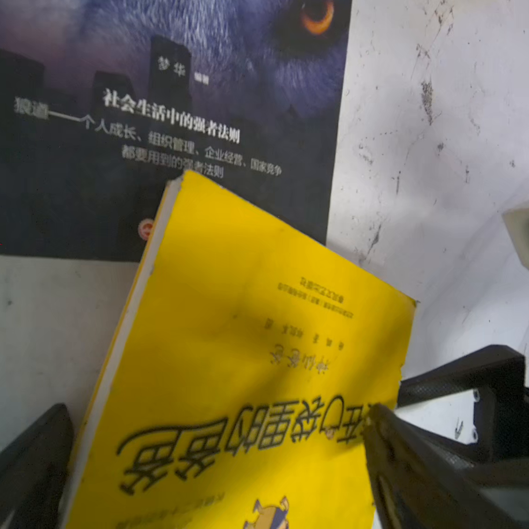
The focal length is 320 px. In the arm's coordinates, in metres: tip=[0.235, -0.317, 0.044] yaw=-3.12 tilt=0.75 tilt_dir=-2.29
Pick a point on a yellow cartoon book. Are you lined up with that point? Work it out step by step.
Yellow cartoon book: pixel (259, 345)
Going straight down, the gripper lands at: (214, 422)
Error right in the picture ≈ 0.017 m
Error up in the picture ≈ 0.021 m
Picture right, in the arm's axes = (cos(yaw), sin(yaw)) = (cos(-3.12), sin(-3.12)) = (-1.000, -0.022)
Picture up, in the arm's axes = (-sin(yaw), cos(yaw)) = (0.022, -1.000)
Move = error right × picture right + error up × picture up = 0.017 × (-1.000, -0.022) + 0.021 × (0.022, -1.000) = (-0.017, -0.021) m
Target = tip + move = (0.235, -0.317) + (-0.017, -0.021) = (0.218, -0.338) m
Distance to move = √((-0.017)² + (-0.021)²) = 0.027 m
Lined up (within 0.02 m)? 0.027 ≥ 0.02, so no
